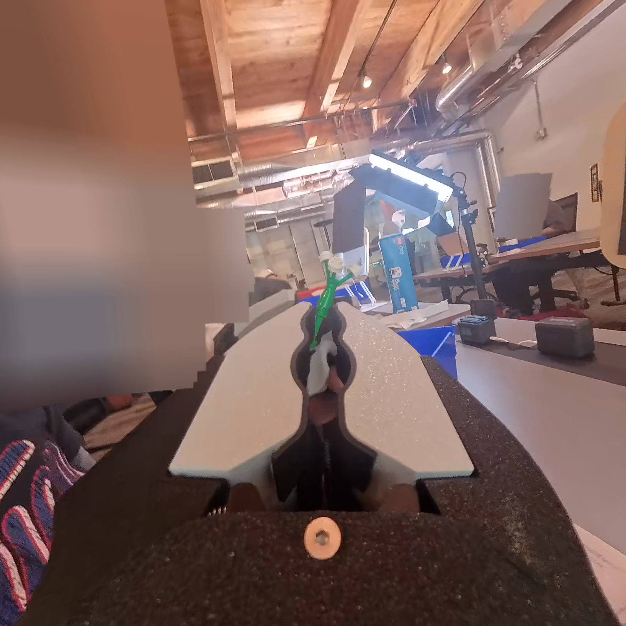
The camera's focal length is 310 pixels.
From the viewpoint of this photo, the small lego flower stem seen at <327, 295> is 14 centimetres away.
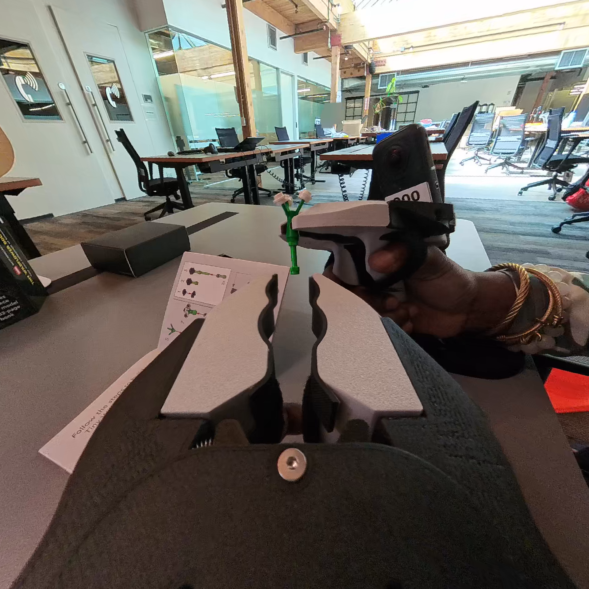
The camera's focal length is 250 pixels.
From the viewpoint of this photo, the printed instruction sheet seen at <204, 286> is 24 centimetres away.
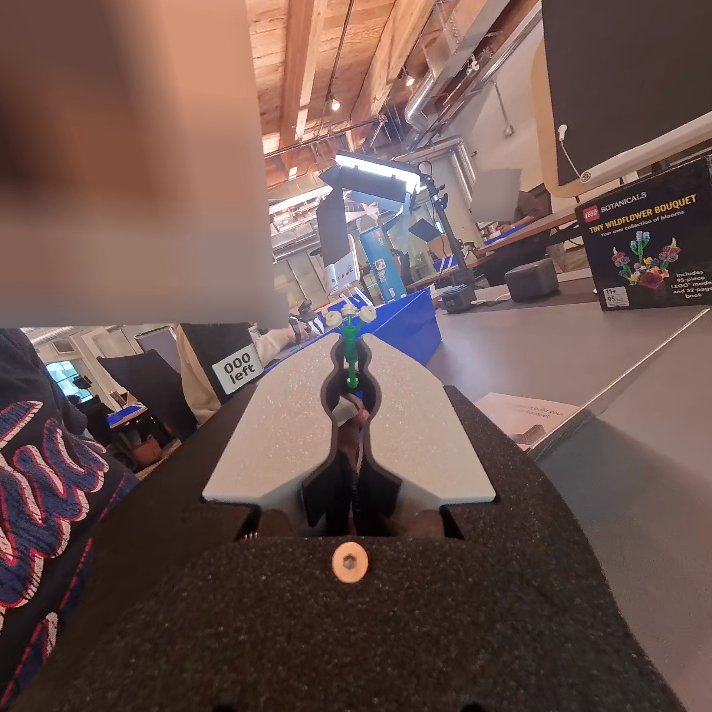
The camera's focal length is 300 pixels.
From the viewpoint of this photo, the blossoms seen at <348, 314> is 14 centimetres away.
